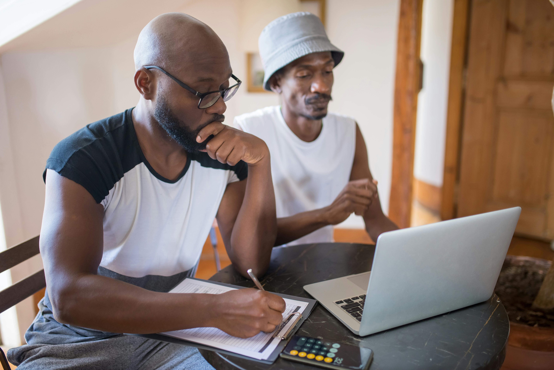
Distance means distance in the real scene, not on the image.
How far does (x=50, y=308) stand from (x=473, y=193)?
3311 mm

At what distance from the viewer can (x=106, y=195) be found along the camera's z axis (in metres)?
1.02

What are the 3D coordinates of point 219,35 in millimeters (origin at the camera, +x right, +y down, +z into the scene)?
(-413, -1073, 2900)

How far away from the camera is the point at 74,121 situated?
208 centimetres

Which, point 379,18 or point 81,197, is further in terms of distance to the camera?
point 379,18

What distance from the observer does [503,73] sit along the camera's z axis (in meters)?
3.17

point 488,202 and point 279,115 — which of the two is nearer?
point 279,115

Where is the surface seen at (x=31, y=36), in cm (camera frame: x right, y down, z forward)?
(-103, -62, 169)

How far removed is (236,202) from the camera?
130 cm

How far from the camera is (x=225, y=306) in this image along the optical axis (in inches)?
32.2

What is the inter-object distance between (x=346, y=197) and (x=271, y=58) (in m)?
0.70

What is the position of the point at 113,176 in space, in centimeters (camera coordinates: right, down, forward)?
(-42, -2, 104)

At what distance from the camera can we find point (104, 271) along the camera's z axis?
44.9 inches

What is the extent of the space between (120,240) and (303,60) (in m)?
0.96

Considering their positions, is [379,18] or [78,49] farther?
[379,18]

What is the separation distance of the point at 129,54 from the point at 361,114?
5.72ft

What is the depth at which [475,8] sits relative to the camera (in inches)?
125

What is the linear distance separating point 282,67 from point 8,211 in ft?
4.40

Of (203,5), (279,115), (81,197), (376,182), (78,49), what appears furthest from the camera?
(203,5)

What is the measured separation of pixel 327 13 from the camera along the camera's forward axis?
119 inches

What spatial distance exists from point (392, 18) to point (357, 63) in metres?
0.40

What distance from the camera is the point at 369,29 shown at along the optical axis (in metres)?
3.03

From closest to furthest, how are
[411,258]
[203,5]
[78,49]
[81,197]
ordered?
[411,258], [81,197], [78,49], [203,5]
